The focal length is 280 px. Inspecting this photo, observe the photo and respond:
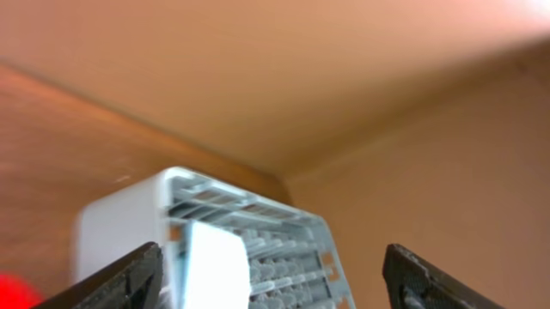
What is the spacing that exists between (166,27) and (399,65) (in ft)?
1.222

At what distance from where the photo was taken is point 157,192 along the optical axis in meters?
0.227

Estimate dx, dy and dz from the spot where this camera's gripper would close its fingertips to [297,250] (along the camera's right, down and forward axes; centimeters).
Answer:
(4.9, 15.1, 44.2)

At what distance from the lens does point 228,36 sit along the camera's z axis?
311 mm

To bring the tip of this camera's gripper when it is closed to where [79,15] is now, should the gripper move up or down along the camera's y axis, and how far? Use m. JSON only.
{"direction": "up", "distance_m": 0.157}

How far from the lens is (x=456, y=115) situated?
2.131 ft

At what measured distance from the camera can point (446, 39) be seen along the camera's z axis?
441mm

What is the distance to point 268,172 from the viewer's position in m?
0.732

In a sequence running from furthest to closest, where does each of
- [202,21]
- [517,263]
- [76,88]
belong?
[517,263] → [76,88] → [202,21]

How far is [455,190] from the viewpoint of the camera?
622 mm

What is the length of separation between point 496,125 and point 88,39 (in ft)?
2.486

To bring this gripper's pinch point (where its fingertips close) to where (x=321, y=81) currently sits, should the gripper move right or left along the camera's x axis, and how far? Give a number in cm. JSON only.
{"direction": "right", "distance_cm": 7.9}

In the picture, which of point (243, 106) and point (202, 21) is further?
point (243, 106)

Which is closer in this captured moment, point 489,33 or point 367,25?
point 367,25

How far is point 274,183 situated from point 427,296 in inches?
27.09

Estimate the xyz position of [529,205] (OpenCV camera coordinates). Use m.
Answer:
(0.522, 0.105, 0.560)

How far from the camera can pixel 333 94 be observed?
1.606 ft

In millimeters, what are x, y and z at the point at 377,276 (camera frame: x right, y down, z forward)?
(247, 288, 648)

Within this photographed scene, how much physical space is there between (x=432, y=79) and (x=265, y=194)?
432 mm

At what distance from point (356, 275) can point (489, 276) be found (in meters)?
0.266

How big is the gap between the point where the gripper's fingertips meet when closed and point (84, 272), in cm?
21.8

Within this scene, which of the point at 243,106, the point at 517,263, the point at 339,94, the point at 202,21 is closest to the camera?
the point at 202,21

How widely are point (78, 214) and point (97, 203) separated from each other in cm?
2.6

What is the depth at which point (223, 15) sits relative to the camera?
285 millimetres

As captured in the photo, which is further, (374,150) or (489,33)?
(374,150)

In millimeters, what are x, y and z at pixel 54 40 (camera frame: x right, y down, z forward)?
(-202, -105, 256)

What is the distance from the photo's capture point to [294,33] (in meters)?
0.338
